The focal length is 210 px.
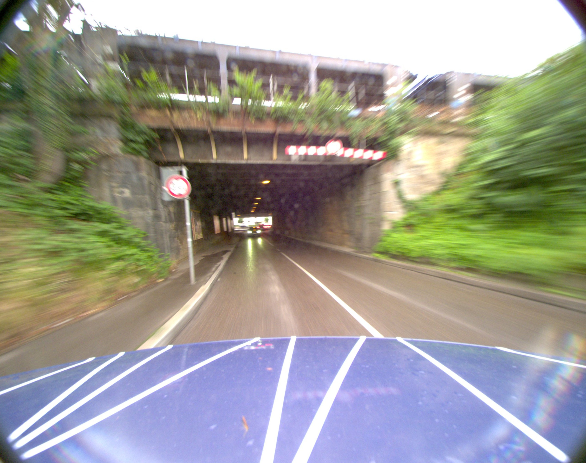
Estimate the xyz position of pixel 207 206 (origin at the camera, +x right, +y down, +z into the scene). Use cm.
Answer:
(-709, -223, 1677)

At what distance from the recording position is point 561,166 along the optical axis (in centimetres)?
445

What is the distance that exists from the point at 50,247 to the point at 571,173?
11.1 metres

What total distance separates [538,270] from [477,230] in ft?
6.76

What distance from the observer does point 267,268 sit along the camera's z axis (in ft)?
28.4

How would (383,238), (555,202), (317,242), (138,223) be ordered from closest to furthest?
(555,202)
(138,223)
(383,238)
(317,242)

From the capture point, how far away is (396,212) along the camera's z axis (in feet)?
28.9

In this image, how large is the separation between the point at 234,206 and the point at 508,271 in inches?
1141

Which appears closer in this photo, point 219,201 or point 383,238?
point 383,238

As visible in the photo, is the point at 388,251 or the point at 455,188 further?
the point at 455,188

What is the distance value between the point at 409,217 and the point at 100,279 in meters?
10.3

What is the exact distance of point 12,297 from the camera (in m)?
2.99

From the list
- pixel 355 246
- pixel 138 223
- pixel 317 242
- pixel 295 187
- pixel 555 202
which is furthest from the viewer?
pixel 317 242

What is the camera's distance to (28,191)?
5.08m

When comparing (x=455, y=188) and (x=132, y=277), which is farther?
(x=455, y=188)

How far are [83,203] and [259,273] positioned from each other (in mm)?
5779

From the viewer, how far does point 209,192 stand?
15218mm

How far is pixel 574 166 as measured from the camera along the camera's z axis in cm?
431

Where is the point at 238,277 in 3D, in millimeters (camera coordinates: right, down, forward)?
(-2014, 1556, 7411)

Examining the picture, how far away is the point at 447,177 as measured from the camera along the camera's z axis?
922 centimetres

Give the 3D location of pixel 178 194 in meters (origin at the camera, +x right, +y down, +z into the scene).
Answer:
(-3.06, -1.04, 5.46)

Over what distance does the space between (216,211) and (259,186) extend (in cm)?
913

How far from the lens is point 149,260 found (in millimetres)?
6262
